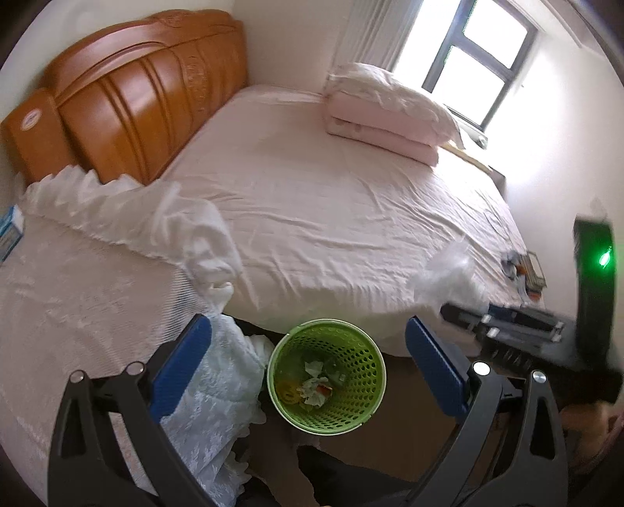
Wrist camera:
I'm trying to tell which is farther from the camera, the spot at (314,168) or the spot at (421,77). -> The spot at (421,77).
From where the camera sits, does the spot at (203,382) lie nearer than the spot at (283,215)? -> Yes.
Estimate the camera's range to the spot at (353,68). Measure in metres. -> 0.935m.
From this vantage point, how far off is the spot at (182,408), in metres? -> 0.207m.
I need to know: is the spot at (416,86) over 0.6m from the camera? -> Yes.
